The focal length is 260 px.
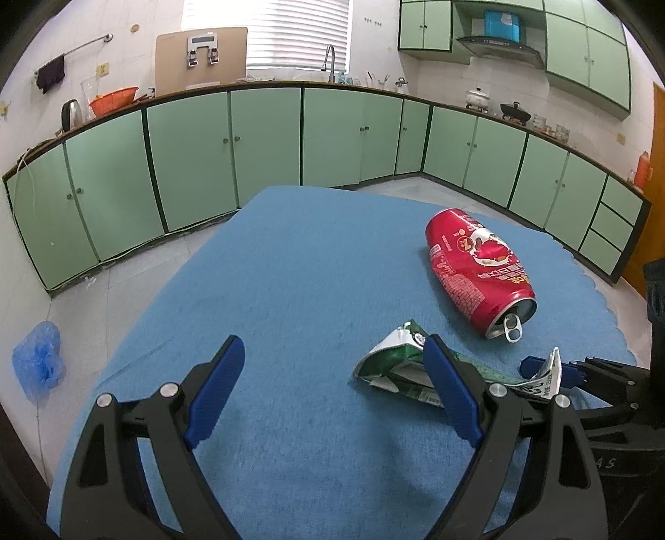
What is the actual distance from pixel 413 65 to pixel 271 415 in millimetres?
3275

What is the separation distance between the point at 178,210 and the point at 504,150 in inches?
91.19

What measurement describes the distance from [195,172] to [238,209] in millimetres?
354

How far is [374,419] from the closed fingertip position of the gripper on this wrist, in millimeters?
61

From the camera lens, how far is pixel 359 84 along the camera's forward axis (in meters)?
1.871

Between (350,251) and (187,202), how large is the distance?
122.6 centimetres

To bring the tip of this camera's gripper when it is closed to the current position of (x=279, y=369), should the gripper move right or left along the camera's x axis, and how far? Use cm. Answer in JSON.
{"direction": "left", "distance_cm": 3.8}

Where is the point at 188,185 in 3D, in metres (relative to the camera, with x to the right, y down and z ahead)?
(-0.756, -0.446, 1.103)

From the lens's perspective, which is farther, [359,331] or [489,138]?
[489,138]

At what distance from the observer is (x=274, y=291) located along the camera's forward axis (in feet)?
0.735

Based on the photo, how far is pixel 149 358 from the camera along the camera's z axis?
155 millimetres

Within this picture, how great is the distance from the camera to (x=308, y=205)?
370 mm

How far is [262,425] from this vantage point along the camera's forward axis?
0.427 ft

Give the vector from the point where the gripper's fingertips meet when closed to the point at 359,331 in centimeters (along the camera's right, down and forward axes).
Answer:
(1.9, 1.1, 6.2)

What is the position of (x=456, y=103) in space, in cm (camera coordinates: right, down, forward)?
(131.2, -183.3, 209.2)

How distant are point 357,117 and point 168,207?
50.95 inches

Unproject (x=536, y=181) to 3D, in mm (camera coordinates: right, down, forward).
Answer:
(1560, -708, 1427)

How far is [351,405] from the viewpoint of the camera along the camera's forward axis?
0.145 m

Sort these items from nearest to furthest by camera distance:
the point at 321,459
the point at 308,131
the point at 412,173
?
the point at 321,459
the point at 308,131
the point at 412,173

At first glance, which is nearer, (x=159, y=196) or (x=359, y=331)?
(x=359, y=331)

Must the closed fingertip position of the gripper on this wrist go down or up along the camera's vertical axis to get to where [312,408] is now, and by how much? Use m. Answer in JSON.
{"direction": "down", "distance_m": 0.050}

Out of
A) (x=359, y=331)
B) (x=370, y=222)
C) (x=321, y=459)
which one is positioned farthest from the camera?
(x=370, y=222)

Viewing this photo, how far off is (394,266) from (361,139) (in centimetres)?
165.4

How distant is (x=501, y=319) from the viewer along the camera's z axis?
0.173 meters

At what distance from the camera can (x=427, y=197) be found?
188.3 cm

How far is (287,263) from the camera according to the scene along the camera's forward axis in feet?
0.843

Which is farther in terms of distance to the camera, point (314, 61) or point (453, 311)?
point (314, 61)
